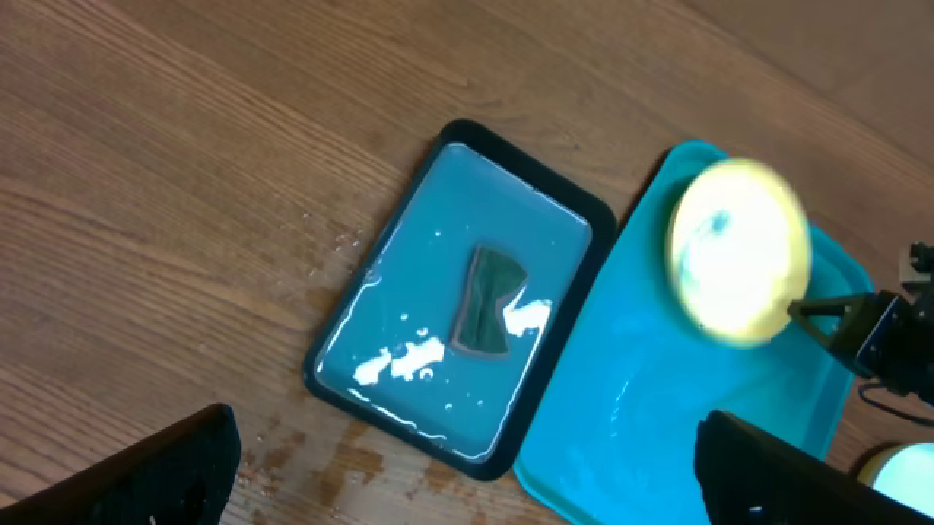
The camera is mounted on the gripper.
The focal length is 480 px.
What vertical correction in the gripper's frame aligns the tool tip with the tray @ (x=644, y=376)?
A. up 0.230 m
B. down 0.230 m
B. down 0.230 m
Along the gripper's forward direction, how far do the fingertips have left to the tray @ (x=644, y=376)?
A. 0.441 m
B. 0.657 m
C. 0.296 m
C. 0.296 m
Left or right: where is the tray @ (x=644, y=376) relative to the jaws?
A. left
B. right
B. right
